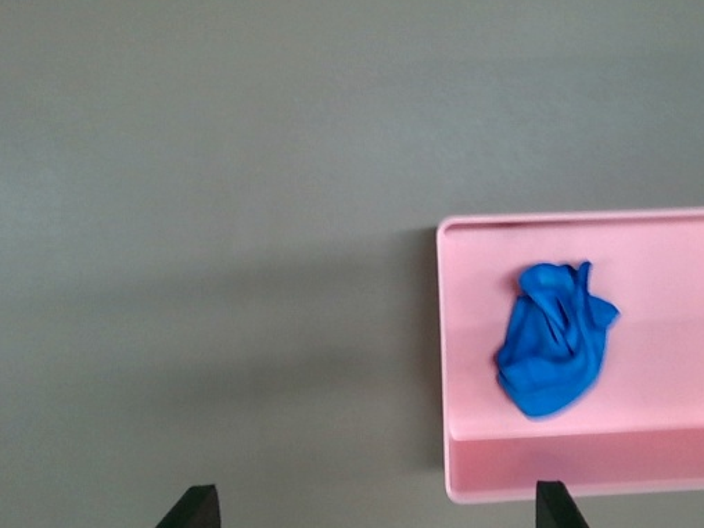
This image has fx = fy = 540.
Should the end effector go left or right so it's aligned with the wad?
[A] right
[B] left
A

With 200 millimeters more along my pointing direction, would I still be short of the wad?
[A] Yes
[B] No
A

